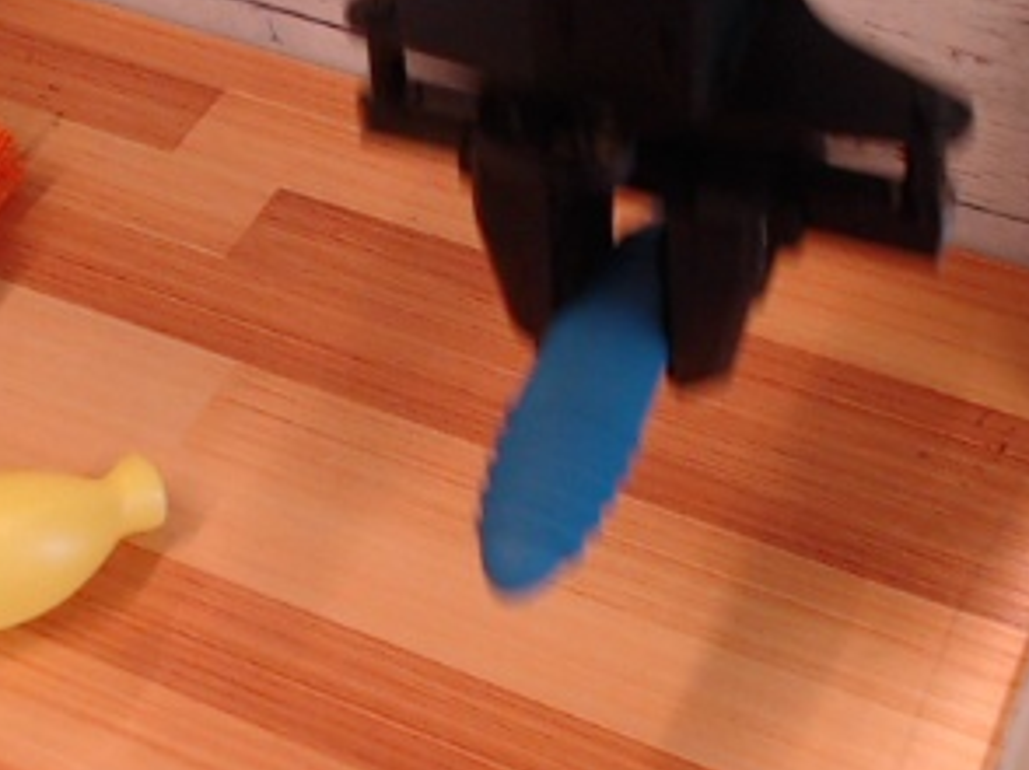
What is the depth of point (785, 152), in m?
0.341
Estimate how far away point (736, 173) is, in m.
0.343
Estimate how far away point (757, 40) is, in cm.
34.1
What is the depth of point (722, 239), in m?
0.348
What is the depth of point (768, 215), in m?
0.342
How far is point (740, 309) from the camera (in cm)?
36.0
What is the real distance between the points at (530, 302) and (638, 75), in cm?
6.2
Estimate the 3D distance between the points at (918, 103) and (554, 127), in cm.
6.1
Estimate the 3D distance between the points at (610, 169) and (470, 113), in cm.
2.6
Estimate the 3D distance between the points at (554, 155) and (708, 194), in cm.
3.1
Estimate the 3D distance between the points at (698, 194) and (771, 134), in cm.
1.5
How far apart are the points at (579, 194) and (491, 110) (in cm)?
3.2
